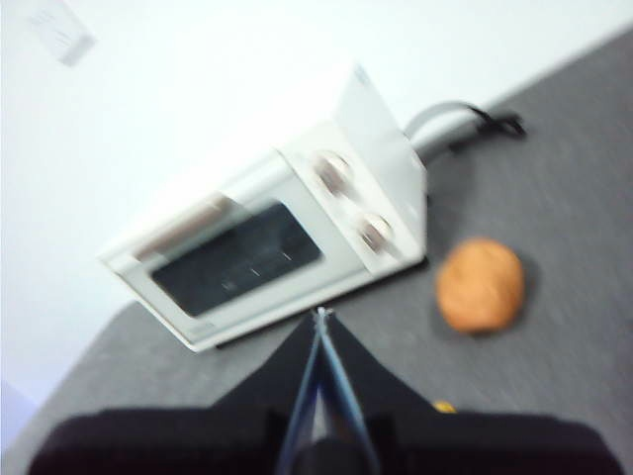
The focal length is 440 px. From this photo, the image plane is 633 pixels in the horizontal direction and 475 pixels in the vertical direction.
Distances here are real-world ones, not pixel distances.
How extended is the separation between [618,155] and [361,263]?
11.04 inches

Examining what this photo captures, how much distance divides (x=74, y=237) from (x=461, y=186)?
0.871 metres

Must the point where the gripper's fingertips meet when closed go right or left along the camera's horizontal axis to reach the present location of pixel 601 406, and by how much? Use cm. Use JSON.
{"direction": "right", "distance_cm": 17.1}

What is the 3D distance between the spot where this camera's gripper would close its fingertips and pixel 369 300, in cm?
38.4

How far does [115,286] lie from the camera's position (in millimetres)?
1095

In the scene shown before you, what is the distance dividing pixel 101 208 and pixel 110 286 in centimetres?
22.7

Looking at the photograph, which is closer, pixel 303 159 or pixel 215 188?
pixel 303 159

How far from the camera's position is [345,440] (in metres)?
0.089

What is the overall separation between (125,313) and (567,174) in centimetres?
98.9

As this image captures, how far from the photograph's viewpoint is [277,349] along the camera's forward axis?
103 millimetres

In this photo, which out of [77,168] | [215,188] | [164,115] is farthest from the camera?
[77,168]

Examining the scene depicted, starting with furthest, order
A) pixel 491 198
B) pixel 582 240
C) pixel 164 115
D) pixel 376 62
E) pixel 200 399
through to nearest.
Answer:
pixel 164 115 > pixel 376 62 > pixel 200 399 > pixel 491 198 > pixel 582 240

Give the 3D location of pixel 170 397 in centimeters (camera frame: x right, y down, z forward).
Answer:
(-20.9, 21.9, 60.9)

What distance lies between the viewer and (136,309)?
1.041 metres

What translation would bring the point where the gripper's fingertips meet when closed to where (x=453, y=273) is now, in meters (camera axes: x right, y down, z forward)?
(0.107, 0.005, 0.237)

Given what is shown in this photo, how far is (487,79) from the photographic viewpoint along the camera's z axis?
727 millimetres

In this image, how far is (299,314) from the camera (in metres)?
0.576

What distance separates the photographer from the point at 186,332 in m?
0.604

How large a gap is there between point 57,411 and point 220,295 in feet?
1.681

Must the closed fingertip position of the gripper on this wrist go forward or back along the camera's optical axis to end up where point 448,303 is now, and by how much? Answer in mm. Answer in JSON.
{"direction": "forward", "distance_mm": 227}

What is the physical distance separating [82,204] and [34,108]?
0.693 feet

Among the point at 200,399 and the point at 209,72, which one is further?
the point at 209,72

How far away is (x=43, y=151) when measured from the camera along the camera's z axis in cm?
91.3

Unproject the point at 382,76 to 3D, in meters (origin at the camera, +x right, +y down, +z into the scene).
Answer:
(0.096, -0.266, 0.744)

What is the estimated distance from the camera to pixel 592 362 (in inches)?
11.79

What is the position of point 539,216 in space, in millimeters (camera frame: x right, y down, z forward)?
(216, -20, 450)
